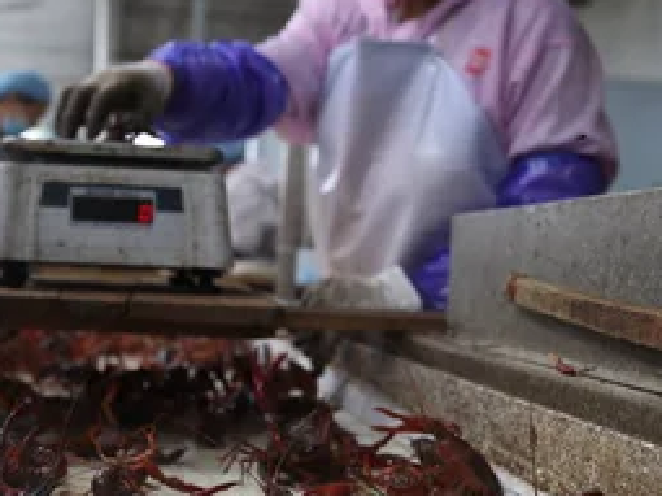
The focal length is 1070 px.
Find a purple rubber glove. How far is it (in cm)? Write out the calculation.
Position in the image: (510, 196)
Edge pixels: (414, 284), (588, 157)
Span in pixels = sqrt((588 - 414)^2 + (284 - 157)^2) = 215 px
True span: about 24.2 cm
Distance = focal length * true span / span in pixels = 1070 * 24.2 / 215 = 120.4 cm
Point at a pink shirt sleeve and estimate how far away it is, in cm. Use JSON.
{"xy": [554, 86], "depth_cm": 119.6}
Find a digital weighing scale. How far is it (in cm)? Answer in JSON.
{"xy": [107, 209], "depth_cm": 97.0}
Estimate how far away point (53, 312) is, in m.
0.854
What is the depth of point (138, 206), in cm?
96.8
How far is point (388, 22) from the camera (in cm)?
139.8
